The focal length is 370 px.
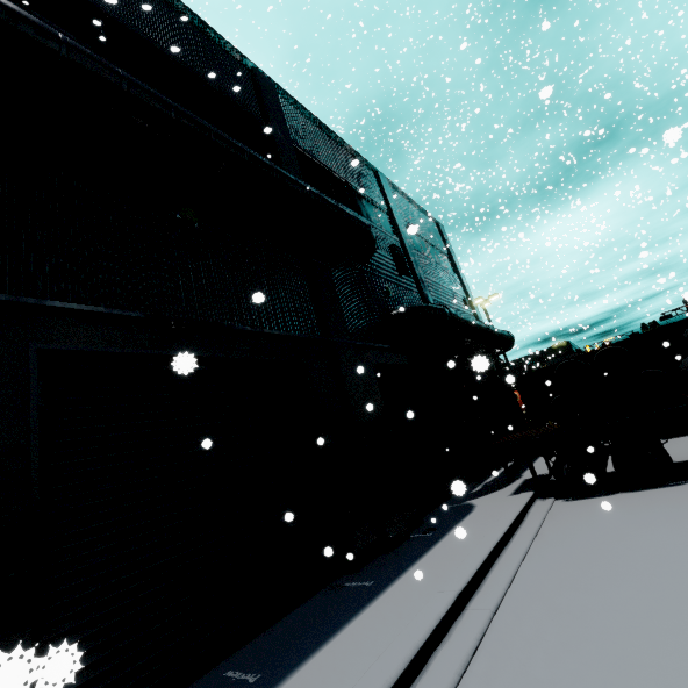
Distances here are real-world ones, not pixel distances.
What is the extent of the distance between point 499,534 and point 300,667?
4382mm

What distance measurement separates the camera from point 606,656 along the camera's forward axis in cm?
369

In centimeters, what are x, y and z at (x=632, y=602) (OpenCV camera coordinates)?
(329, 293, 442)

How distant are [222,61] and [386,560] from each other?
46.6 feet

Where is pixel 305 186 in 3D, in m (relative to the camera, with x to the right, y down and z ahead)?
(-1.01, -4.09, 9.41)

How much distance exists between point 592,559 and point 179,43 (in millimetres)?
14377

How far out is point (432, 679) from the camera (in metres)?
3.91

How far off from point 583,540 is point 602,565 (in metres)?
1.11

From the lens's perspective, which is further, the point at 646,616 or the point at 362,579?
the point at 362,579

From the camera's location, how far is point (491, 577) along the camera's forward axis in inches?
234

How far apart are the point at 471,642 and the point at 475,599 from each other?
1.10 metres

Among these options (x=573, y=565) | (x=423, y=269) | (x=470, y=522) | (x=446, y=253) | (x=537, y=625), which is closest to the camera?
(x=537, y=625)

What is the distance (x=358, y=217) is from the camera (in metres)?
11.5

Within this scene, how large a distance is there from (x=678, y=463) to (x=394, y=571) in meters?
8.19

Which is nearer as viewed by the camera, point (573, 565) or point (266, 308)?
point (573, 565)

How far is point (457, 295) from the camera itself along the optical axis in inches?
866

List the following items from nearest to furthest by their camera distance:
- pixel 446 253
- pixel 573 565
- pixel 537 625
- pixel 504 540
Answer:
1. pixel 537 625
2. pixel 573 565
3. pixel 504 540
4. pixel 446 253

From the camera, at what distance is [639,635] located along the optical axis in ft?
12.6

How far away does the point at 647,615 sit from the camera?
13.5ft

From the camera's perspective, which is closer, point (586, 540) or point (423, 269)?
point (586, 540)

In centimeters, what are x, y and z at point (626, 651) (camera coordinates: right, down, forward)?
(267, 289, 368)

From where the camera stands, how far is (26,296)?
4.67 meters

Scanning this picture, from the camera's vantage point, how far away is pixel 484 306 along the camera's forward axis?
27.1 m
